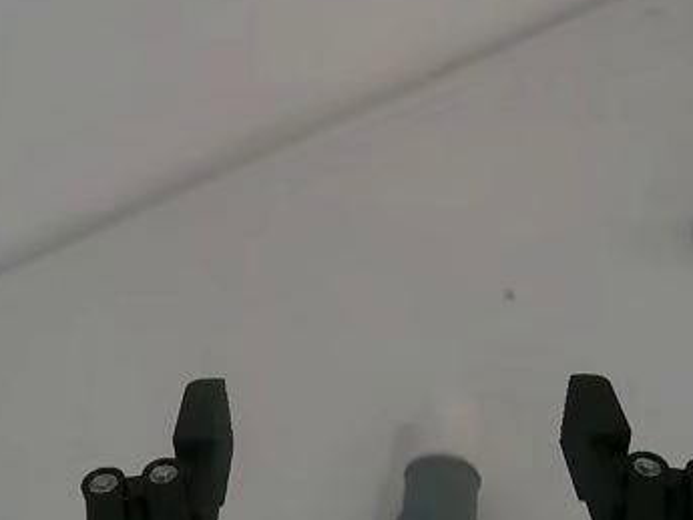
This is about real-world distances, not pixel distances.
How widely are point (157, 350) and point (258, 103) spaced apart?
141 mm

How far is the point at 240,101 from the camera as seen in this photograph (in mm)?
410

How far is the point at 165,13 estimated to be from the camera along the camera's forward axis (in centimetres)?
36.1

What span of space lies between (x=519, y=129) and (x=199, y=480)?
361mm

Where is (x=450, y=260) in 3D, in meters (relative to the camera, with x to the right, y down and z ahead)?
(0.050, 0.000, 0.381)

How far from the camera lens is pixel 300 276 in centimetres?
38.8

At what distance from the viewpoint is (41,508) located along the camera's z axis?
0.983 ft

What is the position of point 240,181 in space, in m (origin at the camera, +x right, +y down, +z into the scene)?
(-0.059, -0.043, 0.445)

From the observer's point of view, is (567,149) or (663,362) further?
(567,149)

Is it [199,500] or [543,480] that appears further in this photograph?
[543,480]

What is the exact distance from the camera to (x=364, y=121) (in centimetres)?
47.3

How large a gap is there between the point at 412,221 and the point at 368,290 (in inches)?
2.21

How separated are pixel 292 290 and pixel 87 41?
14.1cm

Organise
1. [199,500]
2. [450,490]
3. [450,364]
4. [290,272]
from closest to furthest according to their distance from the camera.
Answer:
[199,500], [450,490], [450,364], [290,272]

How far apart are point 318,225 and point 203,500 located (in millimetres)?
284

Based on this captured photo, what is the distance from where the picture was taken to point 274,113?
428mm

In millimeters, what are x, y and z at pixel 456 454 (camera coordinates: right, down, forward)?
(41, 73, 291)

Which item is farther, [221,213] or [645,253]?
[221,213]

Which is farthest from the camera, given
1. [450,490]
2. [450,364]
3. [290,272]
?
[290,272]

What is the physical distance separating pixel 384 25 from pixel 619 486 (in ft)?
1.161

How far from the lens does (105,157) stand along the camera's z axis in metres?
0.377

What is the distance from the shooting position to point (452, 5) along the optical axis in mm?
475

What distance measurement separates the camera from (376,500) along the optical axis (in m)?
0.282
